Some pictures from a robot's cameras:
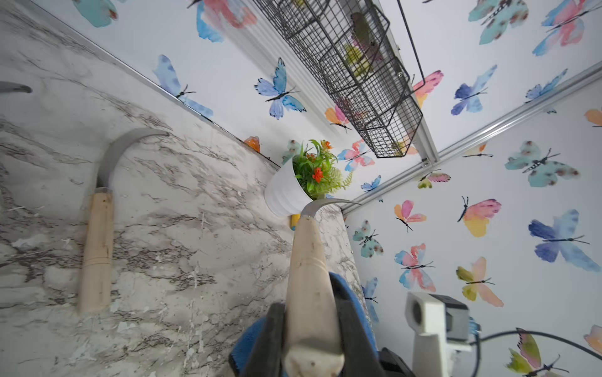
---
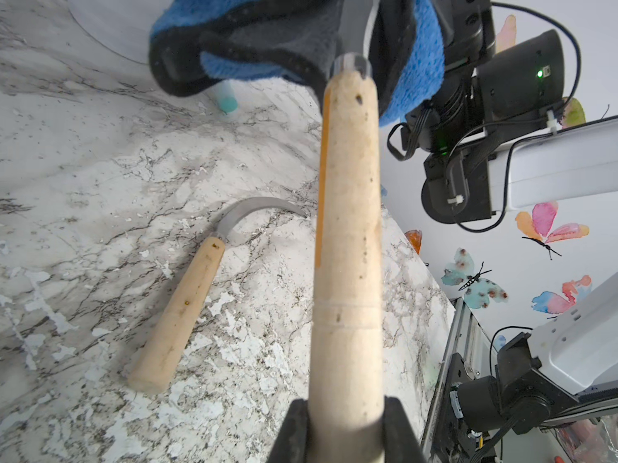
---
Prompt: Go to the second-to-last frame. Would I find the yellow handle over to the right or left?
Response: left

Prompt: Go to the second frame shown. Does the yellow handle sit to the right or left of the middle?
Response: left

